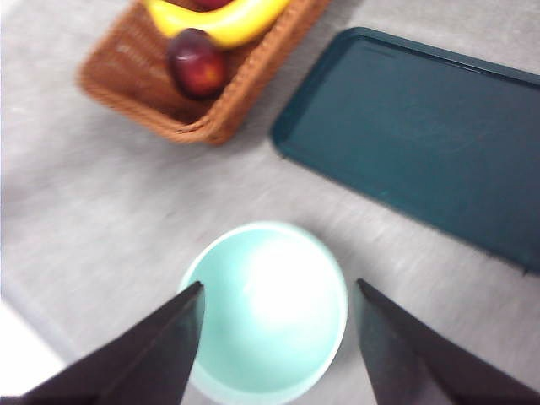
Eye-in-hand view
Input: Looking at this photo, what's the depth of the spot at pixel (464,106)? Answer in centimetres.
Output: 33.4 cm
Input: Which is more close to camera, the spot at pixel (320,177) or the spot at pixel (292,227)?
Output: the spot at pixel (292,227)
Input: Quick one: depth of the bowl near (266,312)? Answer in centimetres.
Output: 31.1 cm
Input: How far is the spot at pixel (281,39) from where the picture was taken? Answer in centimetres.
Output: 34.2 cm
Input: the spot at pixel (297,59) further from lens than the spot at pixel (490,325)
Output: yes
Input: Is the spot at pixel (286,228) out past 12 cm from the camera?
Output: yes
